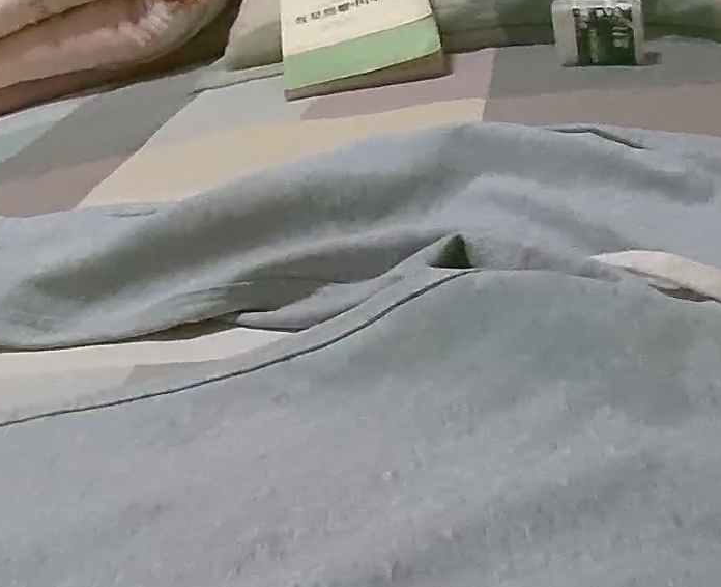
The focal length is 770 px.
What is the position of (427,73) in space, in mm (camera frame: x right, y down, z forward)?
(63, -225, 759)

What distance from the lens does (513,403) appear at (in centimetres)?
29.7

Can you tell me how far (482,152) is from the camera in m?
0.472

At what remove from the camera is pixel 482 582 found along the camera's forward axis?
0.755ft

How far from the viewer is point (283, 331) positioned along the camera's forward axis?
0.398m

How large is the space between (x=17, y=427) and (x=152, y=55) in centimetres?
80.7

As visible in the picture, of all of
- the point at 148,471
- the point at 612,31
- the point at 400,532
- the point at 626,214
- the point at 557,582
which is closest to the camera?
the point at 557,582

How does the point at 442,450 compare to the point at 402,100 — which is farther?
the point at 402,100

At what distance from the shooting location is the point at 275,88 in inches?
32.59

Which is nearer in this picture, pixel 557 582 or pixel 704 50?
pixel 557 582

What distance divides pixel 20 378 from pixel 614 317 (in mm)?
324

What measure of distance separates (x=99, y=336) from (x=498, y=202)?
0.801ft

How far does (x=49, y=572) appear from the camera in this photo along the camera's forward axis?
0.903ft

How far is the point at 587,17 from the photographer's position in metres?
0.668

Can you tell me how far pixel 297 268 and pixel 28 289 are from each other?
181 millimetres

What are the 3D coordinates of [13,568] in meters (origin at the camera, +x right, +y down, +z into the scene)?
(-0.146, 0.106, 0.281)

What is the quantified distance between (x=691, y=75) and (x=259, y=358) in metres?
0.497

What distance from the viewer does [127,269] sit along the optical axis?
453 mm

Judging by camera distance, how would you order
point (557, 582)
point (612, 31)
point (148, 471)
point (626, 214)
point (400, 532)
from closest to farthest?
1. point (557, 582)
2. point (400, 532)
3. point (148, 471)
4. point (626, 214)
5. point (612, 31)

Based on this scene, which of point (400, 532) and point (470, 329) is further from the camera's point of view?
point (470, 329)

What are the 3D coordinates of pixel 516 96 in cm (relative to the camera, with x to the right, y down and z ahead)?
(13.1, -17.4, 64.8)

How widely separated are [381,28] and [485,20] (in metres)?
0.115

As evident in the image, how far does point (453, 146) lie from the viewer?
0.475 m
